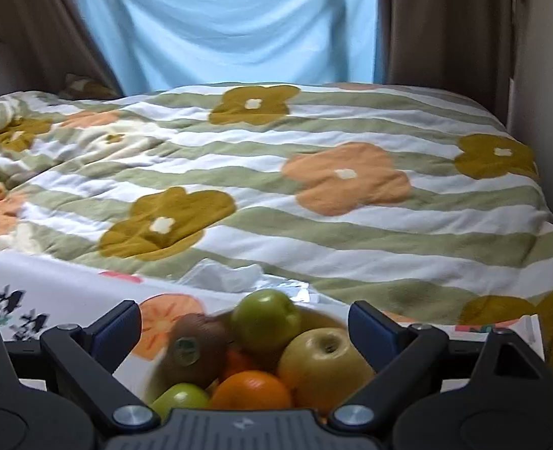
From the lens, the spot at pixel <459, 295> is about 0.55 meters away.
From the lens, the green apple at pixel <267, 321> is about 0.28 meters away.
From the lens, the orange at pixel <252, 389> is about 0.23 meters away.
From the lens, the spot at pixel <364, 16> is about 1.30 meters away.
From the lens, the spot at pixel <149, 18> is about 1.41 meters away.
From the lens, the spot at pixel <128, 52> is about 1.52 meters away.
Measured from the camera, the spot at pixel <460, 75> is 1.20 meters away.
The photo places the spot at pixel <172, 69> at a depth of 1.55 meters.
